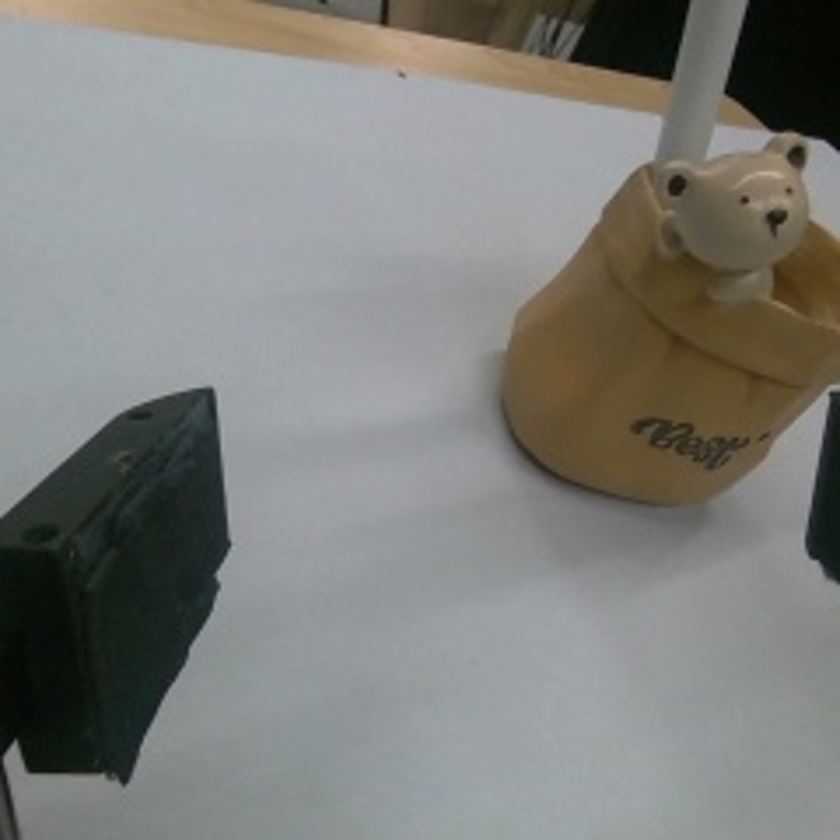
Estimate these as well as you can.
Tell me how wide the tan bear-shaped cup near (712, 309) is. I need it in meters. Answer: 0.094 m
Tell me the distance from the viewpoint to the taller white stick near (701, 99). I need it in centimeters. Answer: 18.9 cm
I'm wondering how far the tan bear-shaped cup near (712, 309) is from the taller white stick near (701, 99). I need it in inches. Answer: 2.2 in
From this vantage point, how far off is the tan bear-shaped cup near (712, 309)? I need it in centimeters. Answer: 17.6 cm
